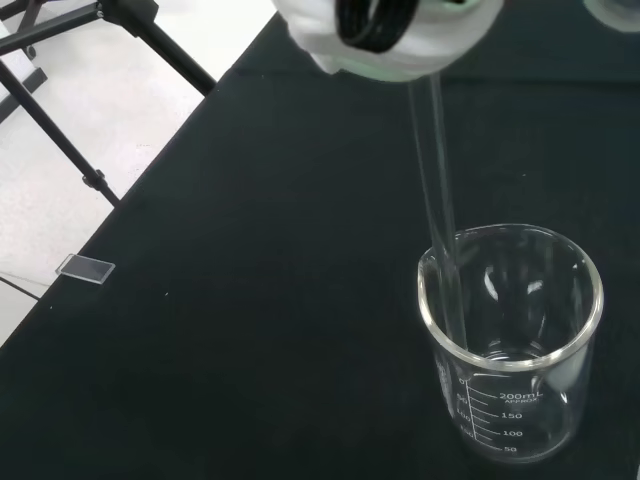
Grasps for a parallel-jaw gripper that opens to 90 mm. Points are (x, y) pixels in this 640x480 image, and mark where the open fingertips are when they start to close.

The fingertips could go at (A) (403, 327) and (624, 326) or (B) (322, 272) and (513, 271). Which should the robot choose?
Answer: A

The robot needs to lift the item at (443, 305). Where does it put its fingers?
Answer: [[400, 327], [627, 325]]

